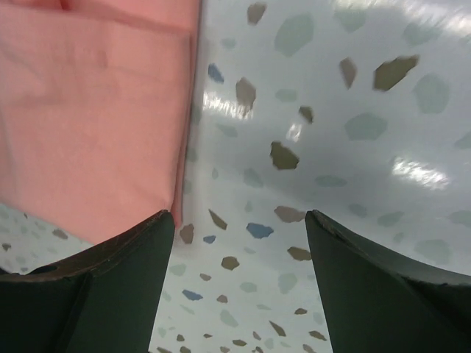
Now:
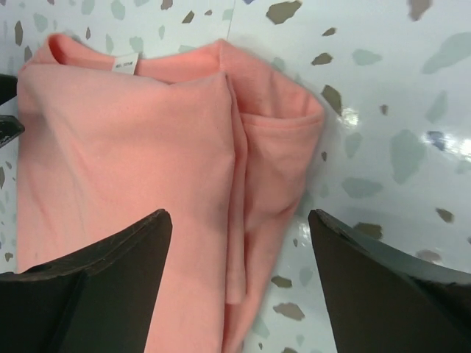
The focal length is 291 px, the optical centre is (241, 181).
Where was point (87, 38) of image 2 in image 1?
out of view
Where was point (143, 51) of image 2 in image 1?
out of view
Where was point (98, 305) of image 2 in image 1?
on the gripper
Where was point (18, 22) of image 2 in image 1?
out of view
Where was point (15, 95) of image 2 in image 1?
out of view
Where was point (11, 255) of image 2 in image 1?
out of view
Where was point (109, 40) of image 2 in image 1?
out of view
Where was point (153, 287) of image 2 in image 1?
on the gripper
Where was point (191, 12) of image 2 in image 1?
out of view
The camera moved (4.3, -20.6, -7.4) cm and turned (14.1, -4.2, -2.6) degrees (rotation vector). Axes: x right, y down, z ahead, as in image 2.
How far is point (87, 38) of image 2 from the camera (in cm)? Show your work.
Match in image 1: out of view, so can't triangulate
Estimated depth ≈ 22.3 cm
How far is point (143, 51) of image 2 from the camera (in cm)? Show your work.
Match in image 1: out of view, so can't triangulate
Estimated depth ≈ 20.3 cm
